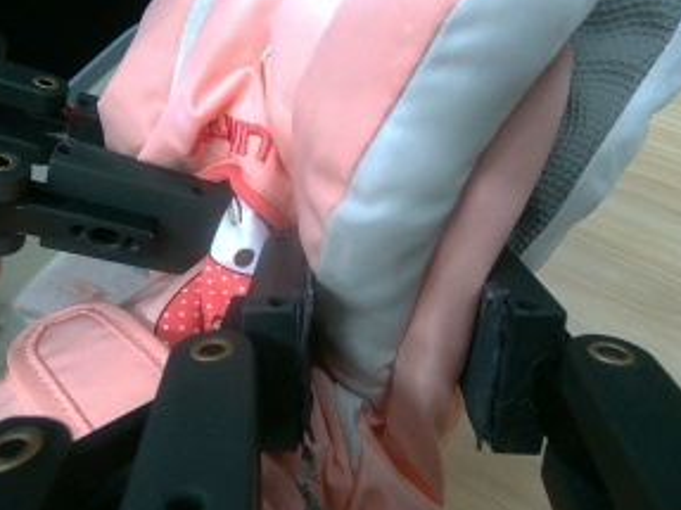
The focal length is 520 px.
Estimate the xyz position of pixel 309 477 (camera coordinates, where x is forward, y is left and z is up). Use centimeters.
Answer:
(8.2, 0.5, -3.5)

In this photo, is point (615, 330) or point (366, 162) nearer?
point (366, 162)

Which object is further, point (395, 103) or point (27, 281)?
point (27, 281)

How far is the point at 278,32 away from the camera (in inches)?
3.05

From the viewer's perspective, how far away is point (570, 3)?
6.1cm

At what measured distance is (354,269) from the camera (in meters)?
0.074

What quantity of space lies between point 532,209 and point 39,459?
0.286ft

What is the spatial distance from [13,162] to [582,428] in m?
0.101

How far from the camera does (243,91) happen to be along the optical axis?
0.279ft

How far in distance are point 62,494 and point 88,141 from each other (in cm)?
9.1

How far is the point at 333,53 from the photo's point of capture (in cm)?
6.8

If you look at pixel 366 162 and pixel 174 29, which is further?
pixel 174 29

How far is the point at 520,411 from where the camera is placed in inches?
3.05

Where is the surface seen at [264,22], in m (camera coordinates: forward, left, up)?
(0.083, 0.012, 0.038)

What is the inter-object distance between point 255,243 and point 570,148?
0.060 m

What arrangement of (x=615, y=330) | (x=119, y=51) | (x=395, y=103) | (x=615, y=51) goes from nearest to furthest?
1. (x=395, y=103)
2. (x=615, y=51)
3. (x=615, y=330)
4. (x=119, y=51)

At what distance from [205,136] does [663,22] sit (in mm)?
79

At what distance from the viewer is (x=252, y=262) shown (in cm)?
8.9

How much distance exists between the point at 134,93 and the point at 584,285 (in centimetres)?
25.4

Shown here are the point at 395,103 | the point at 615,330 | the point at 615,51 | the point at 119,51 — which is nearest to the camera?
the point at 395,103

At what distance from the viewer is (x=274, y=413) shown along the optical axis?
0.074 m

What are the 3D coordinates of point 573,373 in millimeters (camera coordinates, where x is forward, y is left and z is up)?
(66, -29, -15)

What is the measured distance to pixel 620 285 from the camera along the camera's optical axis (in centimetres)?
28.0
